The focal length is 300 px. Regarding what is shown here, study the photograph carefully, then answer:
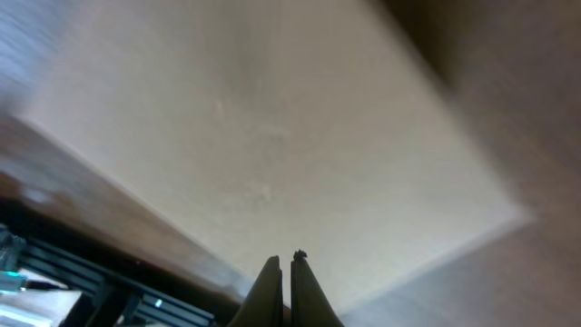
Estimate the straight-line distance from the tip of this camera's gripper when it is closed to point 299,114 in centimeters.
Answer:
15.1

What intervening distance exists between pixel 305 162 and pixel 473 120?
0.13m

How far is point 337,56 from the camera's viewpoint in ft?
0.67

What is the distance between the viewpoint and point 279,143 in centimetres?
24.1

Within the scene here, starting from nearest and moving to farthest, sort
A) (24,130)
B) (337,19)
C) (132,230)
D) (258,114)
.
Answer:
(337,19), (258,114), (24,130), (132,230)

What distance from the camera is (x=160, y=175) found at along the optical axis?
0.27 meters

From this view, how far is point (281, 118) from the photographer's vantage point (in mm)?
230

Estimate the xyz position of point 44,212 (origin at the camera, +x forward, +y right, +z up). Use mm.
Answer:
(297, -249, -51)

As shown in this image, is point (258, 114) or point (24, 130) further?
point (24, 130)

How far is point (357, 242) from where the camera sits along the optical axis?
0.29 meters

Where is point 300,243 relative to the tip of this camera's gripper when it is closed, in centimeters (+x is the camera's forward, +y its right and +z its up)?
(19.9, 1.3, -4.6)

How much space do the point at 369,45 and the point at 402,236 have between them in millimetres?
178

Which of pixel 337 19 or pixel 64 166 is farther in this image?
pixel 64 166

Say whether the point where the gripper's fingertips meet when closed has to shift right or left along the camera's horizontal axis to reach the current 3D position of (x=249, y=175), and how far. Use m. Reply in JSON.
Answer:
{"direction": "left", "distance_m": 0.034}

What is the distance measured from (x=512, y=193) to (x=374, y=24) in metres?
0.19

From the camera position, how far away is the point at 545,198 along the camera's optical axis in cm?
24.9

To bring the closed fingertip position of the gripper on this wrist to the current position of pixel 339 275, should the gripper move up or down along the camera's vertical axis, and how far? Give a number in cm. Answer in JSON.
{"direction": "down", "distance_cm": 8.5}

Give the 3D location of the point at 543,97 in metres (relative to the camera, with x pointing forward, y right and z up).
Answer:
(0.209, 0.183, 0.046)

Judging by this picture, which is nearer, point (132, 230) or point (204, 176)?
point (204, 176)

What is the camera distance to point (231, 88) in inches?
8.71

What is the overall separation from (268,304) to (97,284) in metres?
0.34

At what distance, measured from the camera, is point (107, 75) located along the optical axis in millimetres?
223

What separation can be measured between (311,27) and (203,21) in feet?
0.24

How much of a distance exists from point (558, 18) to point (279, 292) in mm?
240

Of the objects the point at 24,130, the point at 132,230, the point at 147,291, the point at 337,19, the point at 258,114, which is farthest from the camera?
the point at 147,291

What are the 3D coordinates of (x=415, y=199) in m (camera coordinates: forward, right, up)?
(0.259, 0.112, -0.032)

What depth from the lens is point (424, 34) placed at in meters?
0.19
